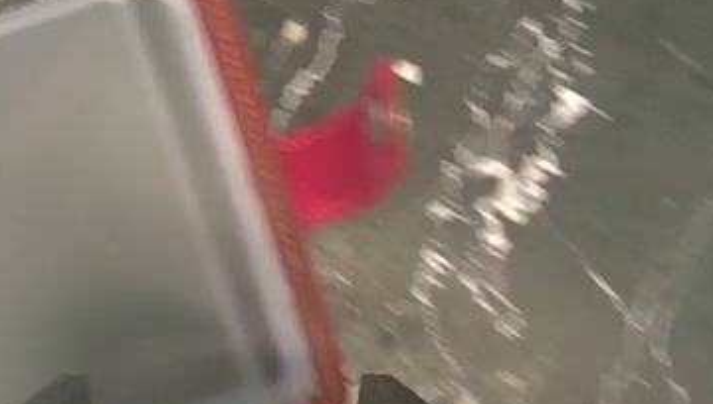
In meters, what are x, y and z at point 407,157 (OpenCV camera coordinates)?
(0.010, -0.010, 0.197)

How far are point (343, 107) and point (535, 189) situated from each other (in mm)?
47

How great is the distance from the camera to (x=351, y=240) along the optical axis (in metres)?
0.193

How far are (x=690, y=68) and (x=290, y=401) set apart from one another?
11.8cm

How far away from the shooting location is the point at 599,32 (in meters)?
0.208

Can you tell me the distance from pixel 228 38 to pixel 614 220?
9.6 cm

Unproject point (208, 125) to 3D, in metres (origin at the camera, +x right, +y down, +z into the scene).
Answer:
(-0.033, -0.017, 0.189)

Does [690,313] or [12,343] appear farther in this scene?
[690,313]

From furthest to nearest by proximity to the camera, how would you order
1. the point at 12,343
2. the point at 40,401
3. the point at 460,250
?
1. the point at 460,250
2. the point at 12,343
3. the point at 40,401

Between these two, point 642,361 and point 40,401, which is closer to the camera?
point 40,401

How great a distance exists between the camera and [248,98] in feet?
0.628

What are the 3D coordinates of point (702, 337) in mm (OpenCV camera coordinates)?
(76, 31, 202)

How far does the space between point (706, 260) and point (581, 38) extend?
5.7cm

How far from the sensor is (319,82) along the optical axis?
19.7 cm

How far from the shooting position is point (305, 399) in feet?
0.611

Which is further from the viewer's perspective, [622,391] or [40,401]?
[622,391]

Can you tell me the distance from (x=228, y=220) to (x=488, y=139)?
0.200 ft

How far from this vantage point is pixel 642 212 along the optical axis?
0.204 m

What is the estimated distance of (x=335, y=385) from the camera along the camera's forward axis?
0.616 feet

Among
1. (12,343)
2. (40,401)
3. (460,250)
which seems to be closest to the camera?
(40,401)

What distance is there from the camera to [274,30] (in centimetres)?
19.7

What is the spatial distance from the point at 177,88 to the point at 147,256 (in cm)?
3.8

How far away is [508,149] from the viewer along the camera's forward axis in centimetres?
20.1
